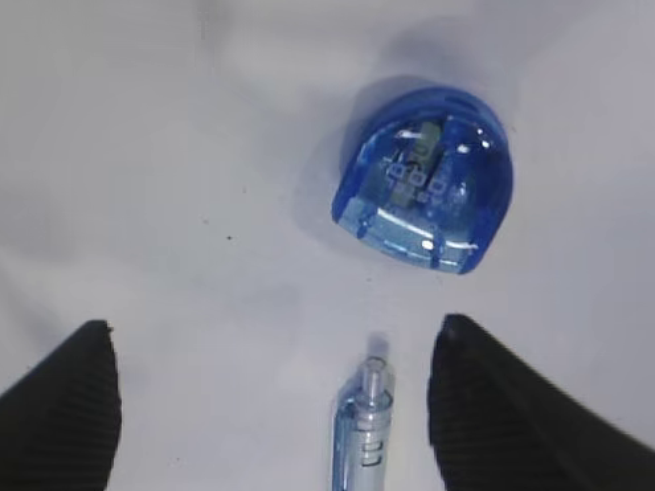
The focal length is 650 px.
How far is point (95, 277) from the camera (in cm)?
19.8
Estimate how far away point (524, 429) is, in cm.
8.1
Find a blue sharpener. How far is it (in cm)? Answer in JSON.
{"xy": [425, 192], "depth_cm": 14.3}
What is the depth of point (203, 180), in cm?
17.6
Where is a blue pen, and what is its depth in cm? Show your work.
Position in the image: (359, 461)
Edges: (333, 437), (387, 443)
Apparent size = √((387 − 333)² + (443 − 437)²) = 54 px
Physical size ≈ 1.7 cm
Depth = focal length × physical size / apparent size = 650 × 1.7 / 54 = 20.5 cm
